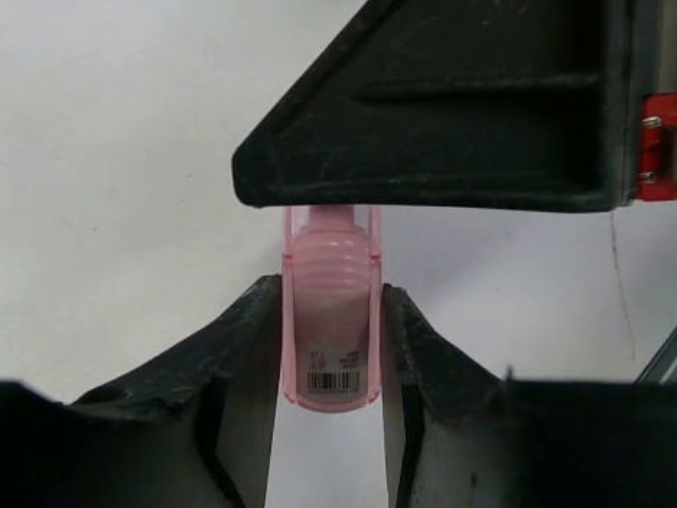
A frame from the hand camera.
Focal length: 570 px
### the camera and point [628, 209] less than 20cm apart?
No.

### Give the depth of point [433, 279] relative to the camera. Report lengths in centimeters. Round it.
About 31cm.

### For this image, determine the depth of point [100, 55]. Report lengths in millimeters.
About 282mm.

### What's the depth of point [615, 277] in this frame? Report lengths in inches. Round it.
About 14in.

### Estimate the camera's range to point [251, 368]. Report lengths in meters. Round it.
About 0.09m.

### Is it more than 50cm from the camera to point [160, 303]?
No.

